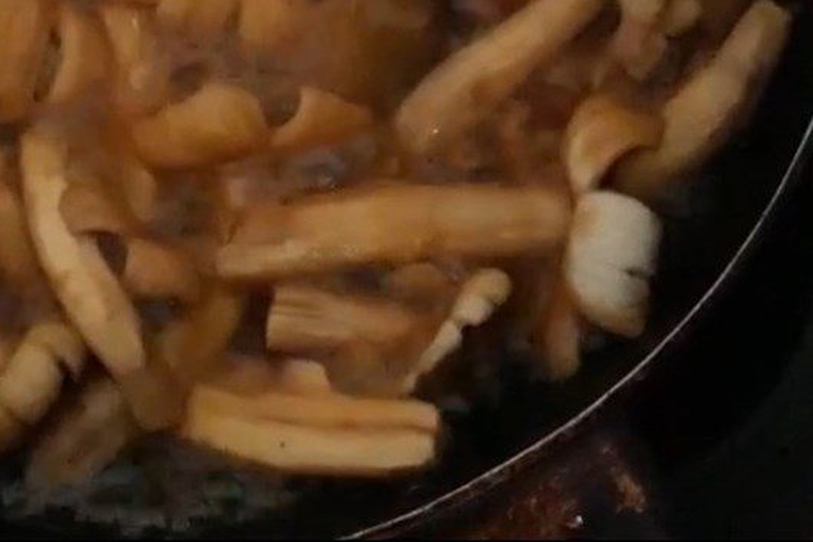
Operator: Hey, how wide's the white mushroom slice at (391,229)? Report lengths in inches. Number only.
Robot: 0.6
Operator: What distance is the white mushroom slice at (391,229) from the camera at? Report lengths in inches. Number only.
Robot: 20.4
Operator: If you measured the white mushroom slice at (391,229) with a tape, what would you get along its longest side? Report lengths in inches. Number only.
Robot: 2.5
